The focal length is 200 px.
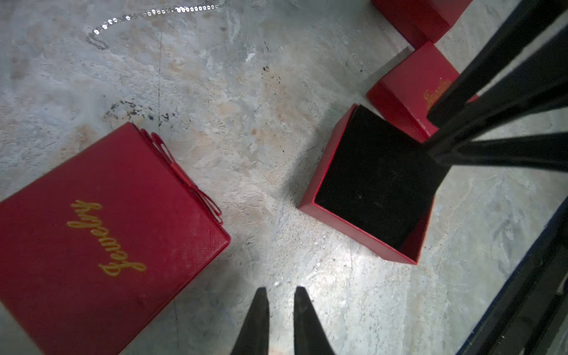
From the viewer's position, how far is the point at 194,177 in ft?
0.475

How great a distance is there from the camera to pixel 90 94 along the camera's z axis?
14.2cm

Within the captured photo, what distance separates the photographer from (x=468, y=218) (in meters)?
0.189

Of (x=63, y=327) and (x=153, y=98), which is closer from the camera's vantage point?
(x=63, y=327)

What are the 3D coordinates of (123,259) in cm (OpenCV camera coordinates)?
(-7.6, 3.6, 9.6)

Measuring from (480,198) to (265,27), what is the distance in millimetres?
260

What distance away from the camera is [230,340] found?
0.129 m

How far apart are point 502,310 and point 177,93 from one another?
1.067 ft

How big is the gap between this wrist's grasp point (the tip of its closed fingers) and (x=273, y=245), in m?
0.052

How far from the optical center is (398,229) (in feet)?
0.445

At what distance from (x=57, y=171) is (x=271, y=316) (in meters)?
0.144

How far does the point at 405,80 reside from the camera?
0.179 m

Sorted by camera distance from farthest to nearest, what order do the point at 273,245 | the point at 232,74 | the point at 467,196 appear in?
the point at 467,196 > the point at 232,74 > the point at 273,245

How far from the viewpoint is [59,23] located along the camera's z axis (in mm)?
148

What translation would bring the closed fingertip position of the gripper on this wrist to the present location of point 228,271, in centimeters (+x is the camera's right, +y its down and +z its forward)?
(-3.5, 0.8, 4.2)

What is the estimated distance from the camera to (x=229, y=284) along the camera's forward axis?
13.6 centimetres

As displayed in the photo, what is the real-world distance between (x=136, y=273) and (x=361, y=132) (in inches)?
6.10

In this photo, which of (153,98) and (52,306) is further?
(153,98)

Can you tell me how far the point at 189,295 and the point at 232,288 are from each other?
2.7cm

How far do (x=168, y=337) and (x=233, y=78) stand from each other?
179 mm

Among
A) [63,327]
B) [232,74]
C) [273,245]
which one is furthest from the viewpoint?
[232,74]

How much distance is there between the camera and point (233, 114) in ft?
0.529

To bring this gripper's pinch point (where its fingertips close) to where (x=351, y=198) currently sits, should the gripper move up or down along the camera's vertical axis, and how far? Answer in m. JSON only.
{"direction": "up", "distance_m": 0.039}

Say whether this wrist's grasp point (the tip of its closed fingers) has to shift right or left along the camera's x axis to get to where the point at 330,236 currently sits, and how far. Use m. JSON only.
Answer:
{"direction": "right", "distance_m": 0.039}

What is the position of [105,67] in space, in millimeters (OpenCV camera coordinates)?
(-130, -80, 148)

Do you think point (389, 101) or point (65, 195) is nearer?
point (65, 195)

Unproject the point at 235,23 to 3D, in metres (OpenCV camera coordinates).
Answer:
(-0.041, -0.133, 0.179)
